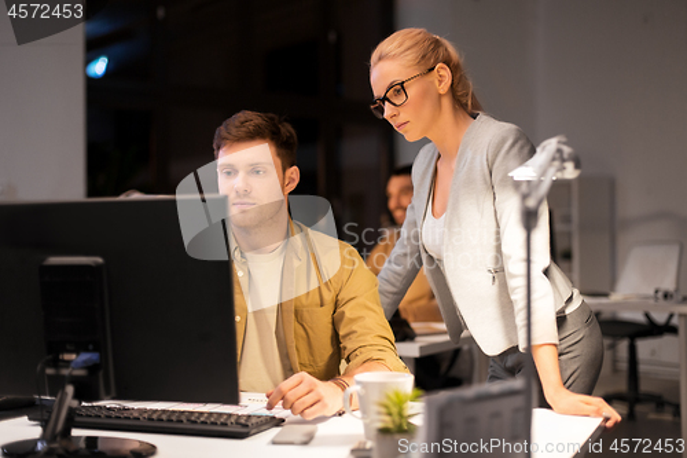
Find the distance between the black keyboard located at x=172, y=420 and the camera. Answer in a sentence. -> From the viewpoint of this photo, the black keyboard located at x=172, y=420 is 63.5 in away.
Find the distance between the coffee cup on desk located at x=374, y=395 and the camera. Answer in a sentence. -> From the viewpoint of this photo, the coffee cup on desk located at x=374, y=395 is 58.7 in away.
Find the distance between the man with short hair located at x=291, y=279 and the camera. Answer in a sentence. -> From the viewpoint of this photo, the man with short hair located at x=291, y=279 is 81.7 in away.
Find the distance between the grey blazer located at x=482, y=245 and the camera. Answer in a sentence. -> From the viewpoint of this photo, the grey blazer located at x=482, y=245 is 76.2 in away.
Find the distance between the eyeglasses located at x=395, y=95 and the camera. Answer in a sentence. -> From the viewpoint of this photo, the eyeglasses located at x=395, y=95 is 78.8 in away.
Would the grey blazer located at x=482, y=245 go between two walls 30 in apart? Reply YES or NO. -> YES
